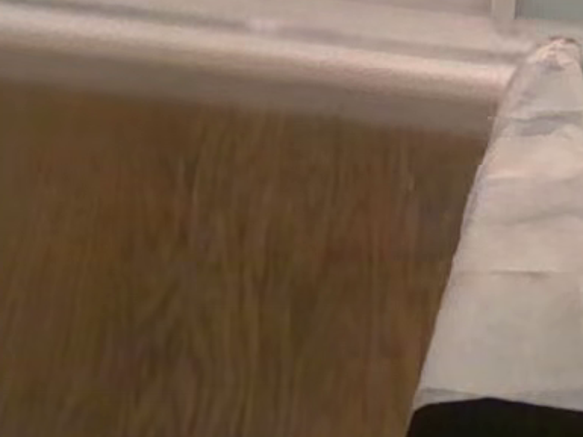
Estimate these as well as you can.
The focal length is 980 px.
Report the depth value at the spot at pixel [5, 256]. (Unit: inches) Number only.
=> 32.6
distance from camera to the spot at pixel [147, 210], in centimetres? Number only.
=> 82.5
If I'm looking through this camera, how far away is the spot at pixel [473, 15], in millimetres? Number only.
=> 760
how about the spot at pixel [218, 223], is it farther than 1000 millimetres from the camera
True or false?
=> false
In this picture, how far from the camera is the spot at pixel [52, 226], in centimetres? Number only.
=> 83.3
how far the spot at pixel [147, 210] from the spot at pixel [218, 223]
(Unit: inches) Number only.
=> 2.3
